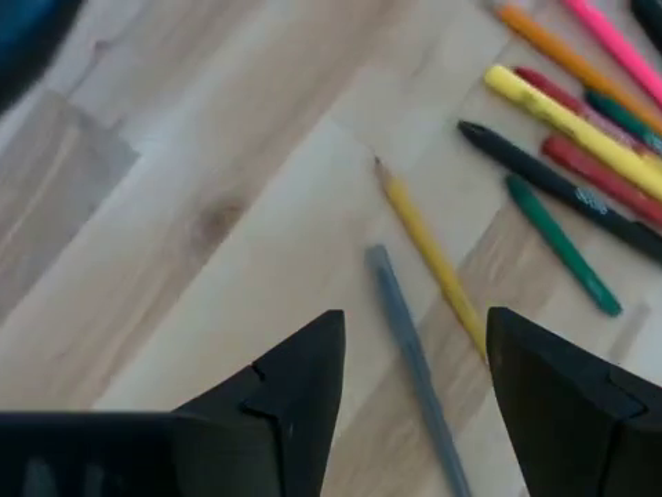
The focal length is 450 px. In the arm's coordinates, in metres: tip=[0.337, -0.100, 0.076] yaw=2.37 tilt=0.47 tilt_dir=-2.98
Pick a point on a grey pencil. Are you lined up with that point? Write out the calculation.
Grey pencil: at (415, 370)
Where the gripper would land: (346, 302)
Gap right in the picture ≈ 0.031 m
Gap up in the picture ≈ -0.031 m
Picture right, in the arm's axes = (cos(yaw), sin(yaw)) = (cos(2.37), sin(2.37)) = (-0.717, 0.697)
Picture up, in the arm's axes = (-sin(yaw), cos(yaw)) = (-0.697, -0.717)
Move = gap right × picture right + gap up × picture up = 0.031 × (-0.717, 0.697) + (-0.031) × (-0.697, -0.717) = (-0.001, 0.044) m
Goal = tip + move = (0.337, -0.100) + (-0.001, 0.044) = (0.336, -0.056) m
Length of the move = √((-0.001)² + 0.044²) = 0.044 m
Lined up (within 0.02 m)? 0.044 ≥ 0.02, so no
